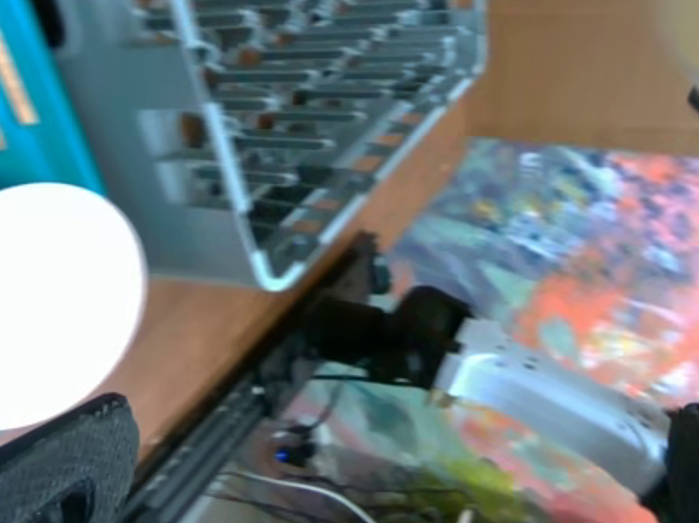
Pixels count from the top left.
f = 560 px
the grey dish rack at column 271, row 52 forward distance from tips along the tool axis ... 40.6 cm
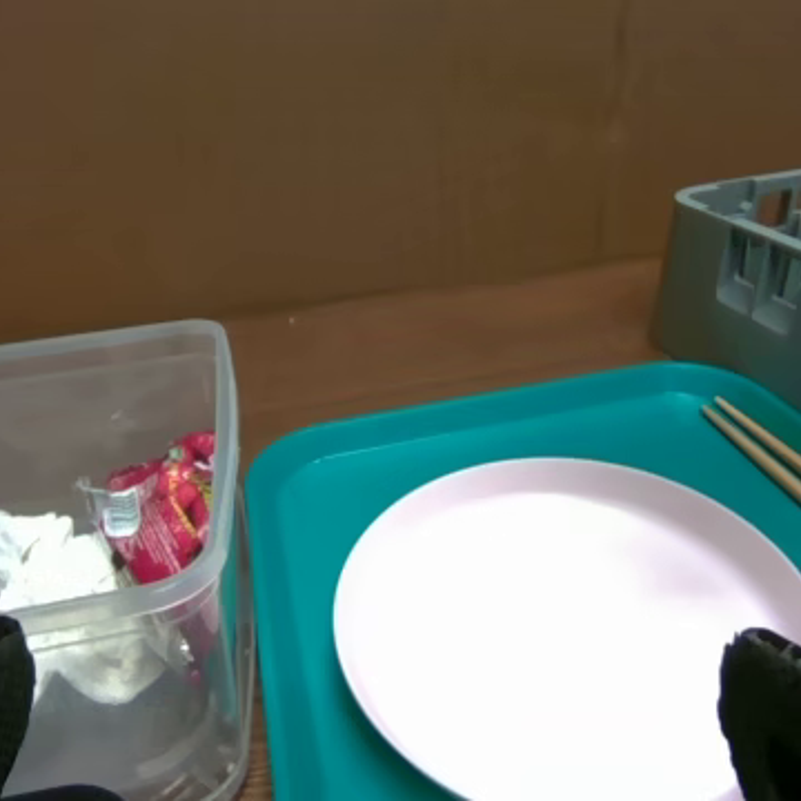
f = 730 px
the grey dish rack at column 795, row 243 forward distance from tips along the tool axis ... 31.5 cm
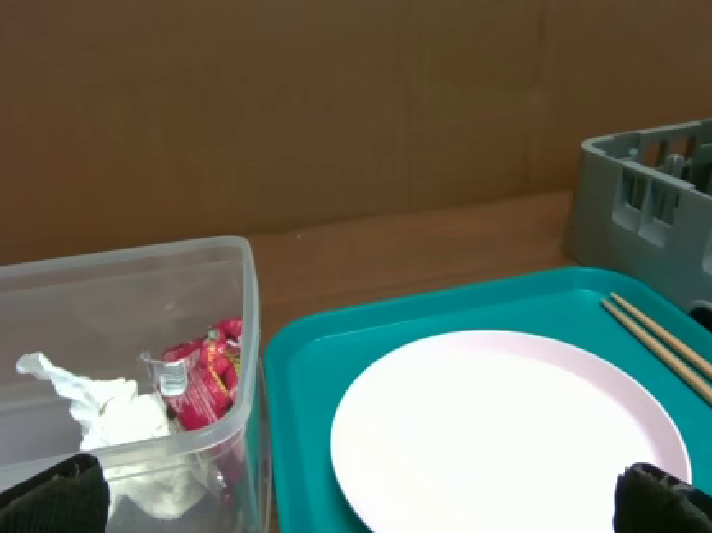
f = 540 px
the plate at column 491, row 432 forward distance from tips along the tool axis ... 17.3 cm
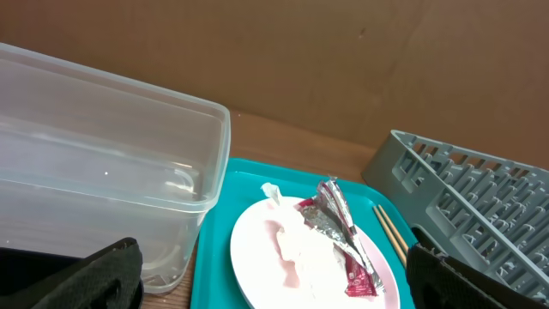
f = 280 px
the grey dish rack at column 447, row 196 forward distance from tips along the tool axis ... 24.4 cm
